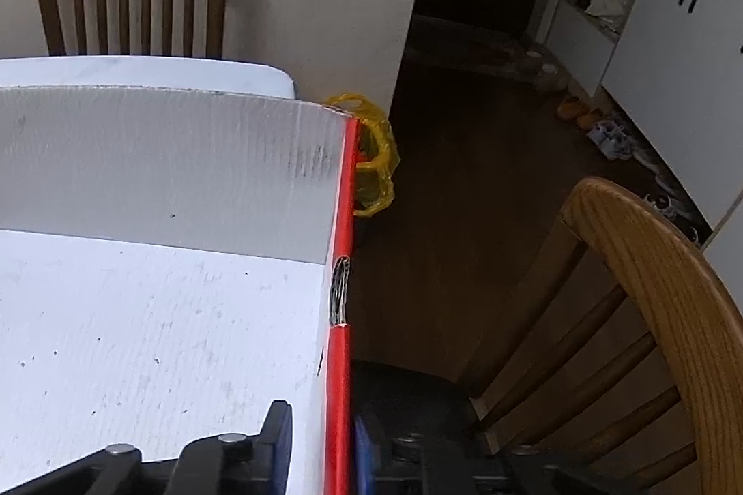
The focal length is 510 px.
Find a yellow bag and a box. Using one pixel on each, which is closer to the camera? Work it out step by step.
Yellow bag: at (376, 143), depth ≈ 122.9 cm
Box: at (31, 278), depth ≈ 26.8 cm
Compare the depths: 26.8 < 122.9
Closer: box
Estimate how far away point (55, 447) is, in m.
0.210
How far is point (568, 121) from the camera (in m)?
2.098
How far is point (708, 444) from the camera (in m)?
0.279
